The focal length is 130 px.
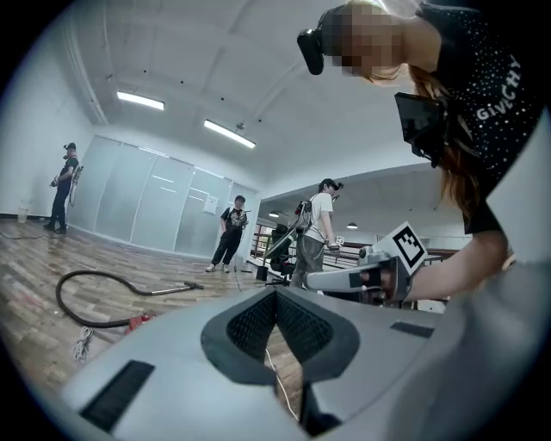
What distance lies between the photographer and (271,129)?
3223 millimetres

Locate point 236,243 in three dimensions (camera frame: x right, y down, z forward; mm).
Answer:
(-859, 487, 2734)

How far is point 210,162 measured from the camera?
134.77 inches

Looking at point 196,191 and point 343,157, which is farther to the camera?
point 196,191

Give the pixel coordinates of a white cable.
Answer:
(286, 397)

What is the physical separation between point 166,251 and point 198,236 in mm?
941

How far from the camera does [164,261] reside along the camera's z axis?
2.134 m

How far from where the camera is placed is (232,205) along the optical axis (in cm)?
385.7

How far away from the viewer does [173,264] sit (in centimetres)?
212.1

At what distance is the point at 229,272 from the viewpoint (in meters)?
2.646

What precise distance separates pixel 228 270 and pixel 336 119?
169.85 inches

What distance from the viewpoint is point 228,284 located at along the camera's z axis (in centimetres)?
196.1

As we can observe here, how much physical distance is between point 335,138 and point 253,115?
2.145 meters

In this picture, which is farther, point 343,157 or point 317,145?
point 317,145

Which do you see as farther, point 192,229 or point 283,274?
point 192,229

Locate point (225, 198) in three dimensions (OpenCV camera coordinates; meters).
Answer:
(-1.517, -0.673, 3.710)

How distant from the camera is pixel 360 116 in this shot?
81.24 inches

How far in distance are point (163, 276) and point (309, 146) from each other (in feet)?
13.688
